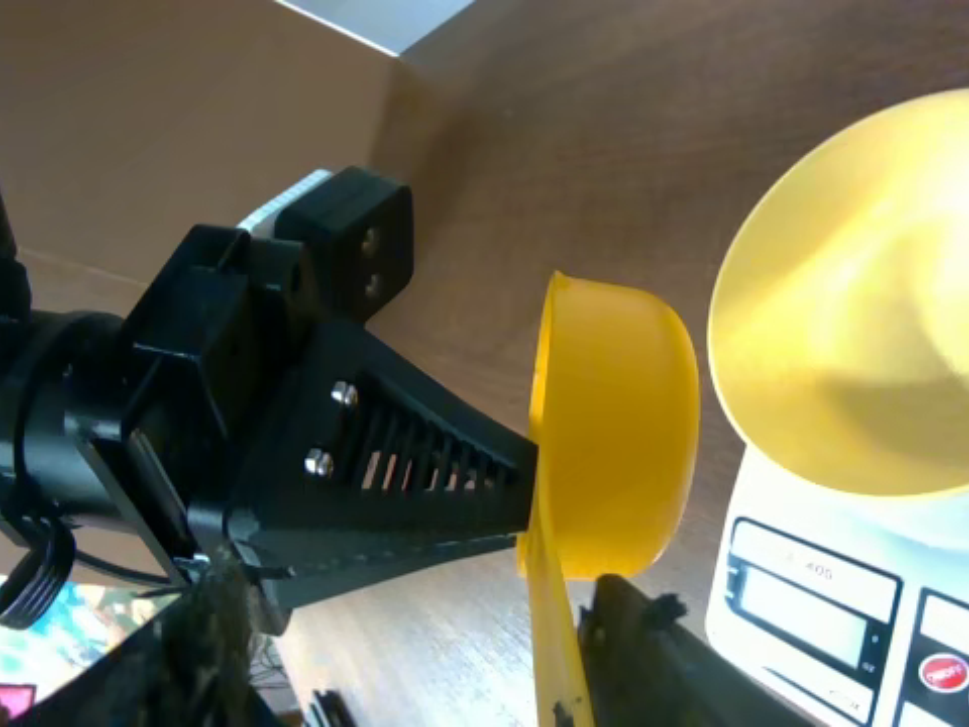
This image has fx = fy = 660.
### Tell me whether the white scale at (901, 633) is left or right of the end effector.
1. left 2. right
2

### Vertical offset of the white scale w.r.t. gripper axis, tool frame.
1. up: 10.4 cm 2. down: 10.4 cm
2

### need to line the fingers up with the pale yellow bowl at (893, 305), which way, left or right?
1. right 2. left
1

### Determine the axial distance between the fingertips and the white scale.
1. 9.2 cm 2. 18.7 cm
1

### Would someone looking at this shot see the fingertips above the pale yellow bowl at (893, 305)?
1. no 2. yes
1

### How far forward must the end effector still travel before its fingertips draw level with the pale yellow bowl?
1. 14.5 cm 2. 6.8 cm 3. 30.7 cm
1

